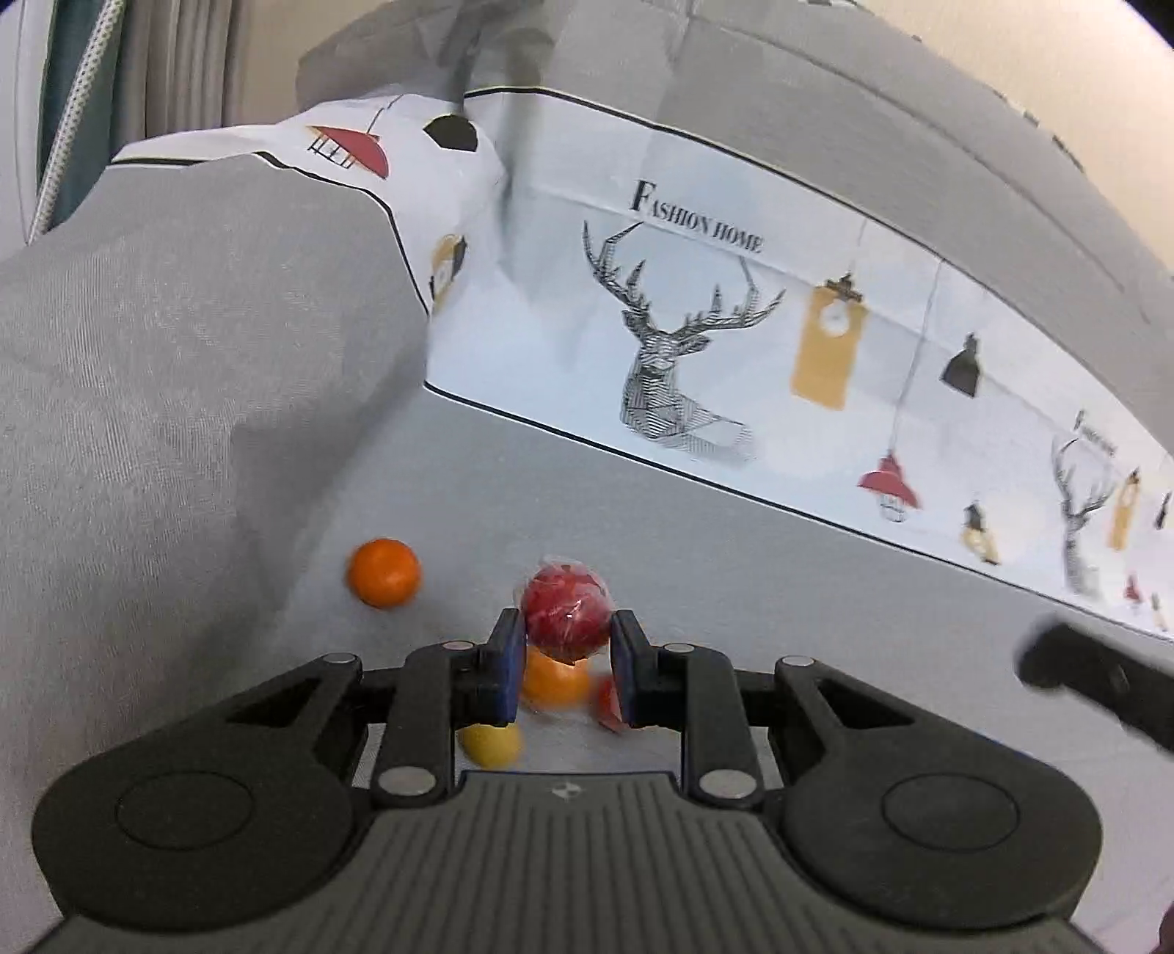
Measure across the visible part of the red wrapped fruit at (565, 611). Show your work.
Physical span ≈ 2.9 cm
Endpoints: (560, 662), (571, 563)
Span in the image = sqrt((571 - 560)^2 + (662 - 563)^2) = 100 px
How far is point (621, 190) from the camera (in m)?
0.43
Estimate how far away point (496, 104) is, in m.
0.41
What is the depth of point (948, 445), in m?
0.48
